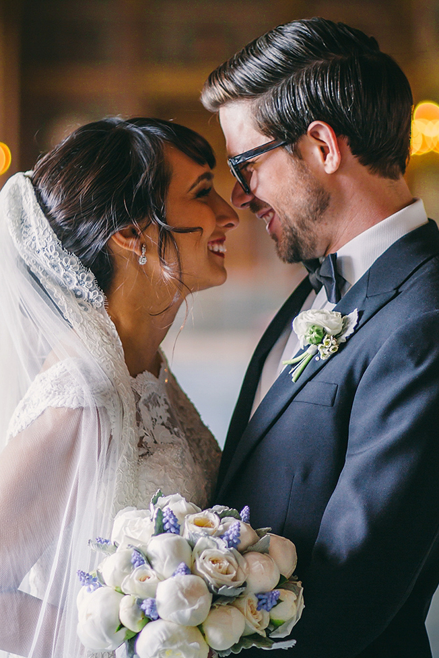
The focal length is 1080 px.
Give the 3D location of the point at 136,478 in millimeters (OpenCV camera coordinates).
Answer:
(-145, 257, 1896)

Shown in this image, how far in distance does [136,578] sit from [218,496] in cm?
41

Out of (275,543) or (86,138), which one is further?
(86,138)

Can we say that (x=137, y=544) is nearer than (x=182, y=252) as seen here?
Yes

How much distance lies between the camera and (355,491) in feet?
5.42

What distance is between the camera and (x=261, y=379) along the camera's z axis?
212 cm

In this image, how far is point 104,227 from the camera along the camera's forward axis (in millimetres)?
1954

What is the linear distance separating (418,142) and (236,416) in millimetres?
9953

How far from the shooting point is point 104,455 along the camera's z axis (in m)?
1.83

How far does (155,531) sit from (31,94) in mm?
15781

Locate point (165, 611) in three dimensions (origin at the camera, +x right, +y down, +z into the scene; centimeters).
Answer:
(-7, 38, 150)

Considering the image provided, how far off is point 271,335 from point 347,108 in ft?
1.74

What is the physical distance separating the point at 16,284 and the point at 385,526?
2.59 feet

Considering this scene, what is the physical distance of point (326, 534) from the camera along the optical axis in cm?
168

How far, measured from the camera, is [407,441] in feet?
5.35

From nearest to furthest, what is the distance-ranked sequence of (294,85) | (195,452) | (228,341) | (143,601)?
(143,601), (294,85), (195,452), (228,341)

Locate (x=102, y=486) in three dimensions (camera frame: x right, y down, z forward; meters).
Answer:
(-0.20, 0.26, 1.83)

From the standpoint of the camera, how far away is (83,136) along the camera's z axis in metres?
2.01

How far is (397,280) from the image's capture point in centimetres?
179

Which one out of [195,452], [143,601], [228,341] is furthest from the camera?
[228,341]

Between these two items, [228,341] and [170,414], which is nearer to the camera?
[170,414]

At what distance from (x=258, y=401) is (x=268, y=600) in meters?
0.61

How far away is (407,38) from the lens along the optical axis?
1701cm
